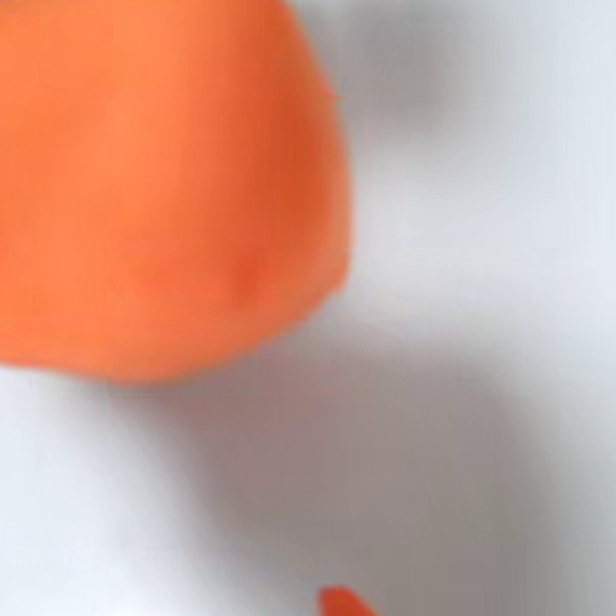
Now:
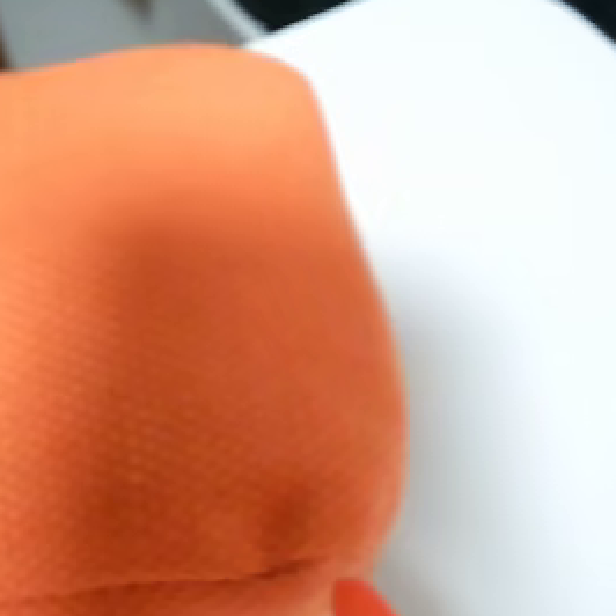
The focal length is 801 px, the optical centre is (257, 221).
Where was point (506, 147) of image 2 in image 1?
out of view
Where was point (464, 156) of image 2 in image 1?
out of view
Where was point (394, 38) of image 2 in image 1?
out of view
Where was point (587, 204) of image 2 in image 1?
out of view
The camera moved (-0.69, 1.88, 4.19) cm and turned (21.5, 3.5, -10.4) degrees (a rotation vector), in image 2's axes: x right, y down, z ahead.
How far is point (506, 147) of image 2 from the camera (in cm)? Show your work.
Same point in image 1: out of view, so can't triangulate
Estimated depth ≈ 16.1 cm
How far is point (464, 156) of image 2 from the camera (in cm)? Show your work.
Same point in image 1: out of view, so can't triangulate
Estimated depth ≈ 15.9 cm
